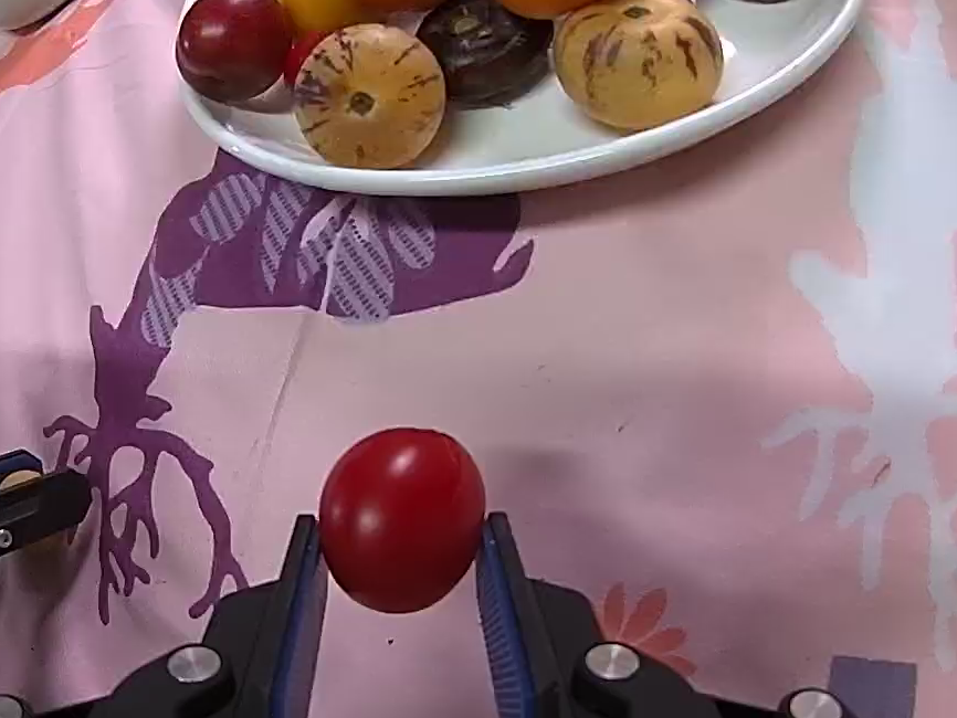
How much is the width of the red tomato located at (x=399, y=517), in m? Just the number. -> 0.028
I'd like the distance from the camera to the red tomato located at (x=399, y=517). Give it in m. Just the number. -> 0.109
